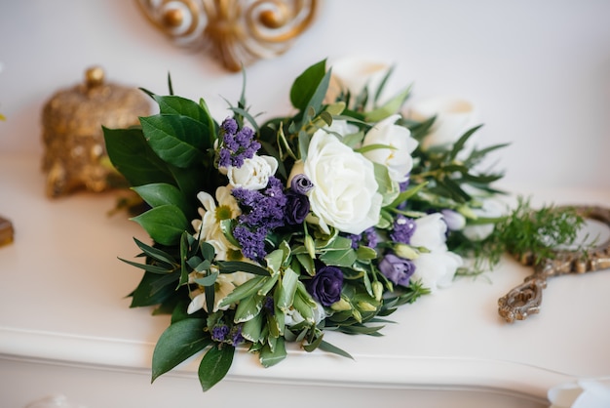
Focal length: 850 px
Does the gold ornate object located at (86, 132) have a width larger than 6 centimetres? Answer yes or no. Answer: yes
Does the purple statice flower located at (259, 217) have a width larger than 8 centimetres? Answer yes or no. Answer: no
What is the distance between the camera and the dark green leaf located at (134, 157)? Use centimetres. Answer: 73.4 centimetres
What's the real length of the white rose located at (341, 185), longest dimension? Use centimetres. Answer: 8.5 centimetres
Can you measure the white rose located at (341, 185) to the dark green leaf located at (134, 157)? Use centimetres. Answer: 19.2 centimetres
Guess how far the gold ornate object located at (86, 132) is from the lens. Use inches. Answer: 35.3 inches
